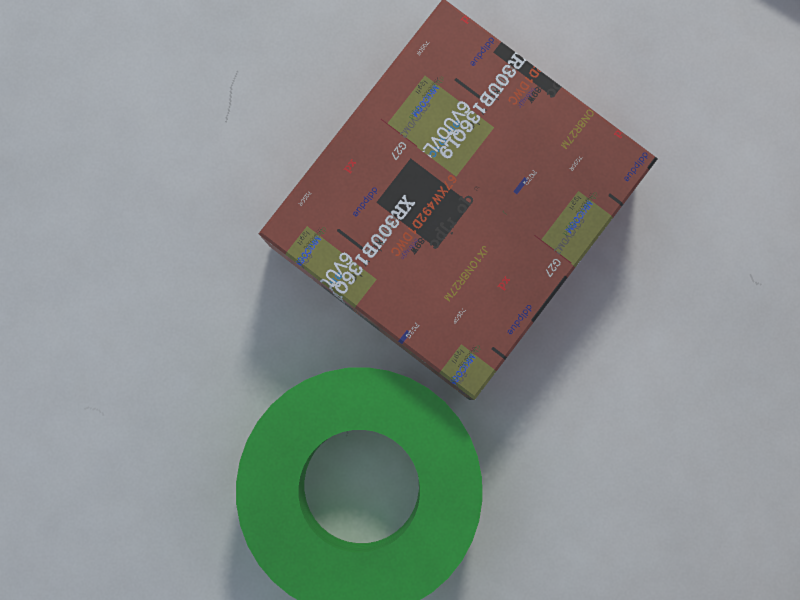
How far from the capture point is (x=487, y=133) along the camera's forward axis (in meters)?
0.296

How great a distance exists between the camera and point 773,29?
0.327 m

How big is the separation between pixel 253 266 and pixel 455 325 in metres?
0.065

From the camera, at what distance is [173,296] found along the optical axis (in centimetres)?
32.1

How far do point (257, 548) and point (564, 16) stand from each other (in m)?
0.173

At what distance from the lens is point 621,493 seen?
316 millimetres

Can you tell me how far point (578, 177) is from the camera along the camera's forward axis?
0.295 metres

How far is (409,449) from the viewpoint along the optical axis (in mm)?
298

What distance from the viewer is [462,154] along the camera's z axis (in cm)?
29.6

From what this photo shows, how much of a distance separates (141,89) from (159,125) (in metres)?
0.012

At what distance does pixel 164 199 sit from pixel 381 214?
69 mm

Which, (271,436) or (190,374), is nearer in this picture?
(271,436)

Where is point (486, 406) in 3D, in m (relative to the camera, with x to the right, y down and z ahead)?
(0.024, 0.030, 0.318)

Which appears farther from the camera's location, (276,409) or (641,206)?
(641,206)

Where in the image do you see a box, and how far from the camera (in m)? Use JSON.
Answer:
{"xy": [457, 199], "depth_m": 0.295}

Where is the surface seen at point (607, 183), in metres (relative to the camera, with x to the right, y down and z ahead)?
(0.054, -0.030, 0.295)

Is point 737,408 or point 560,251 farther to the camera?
point 737,408

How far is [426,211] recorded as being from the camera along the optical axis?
29.5cm
